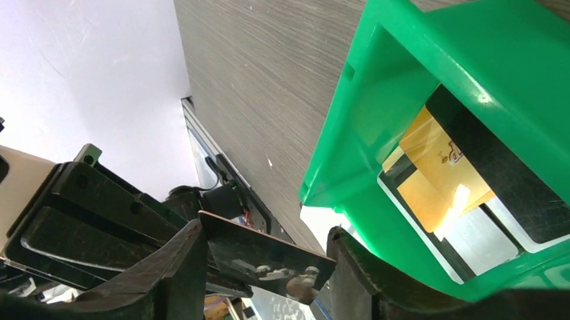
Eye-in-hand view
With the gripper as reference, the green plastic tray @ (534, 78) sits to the right.
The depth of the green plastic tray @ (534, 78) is 10.1 cm.
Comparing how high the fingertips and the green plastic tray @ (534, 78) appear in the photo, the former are lower.
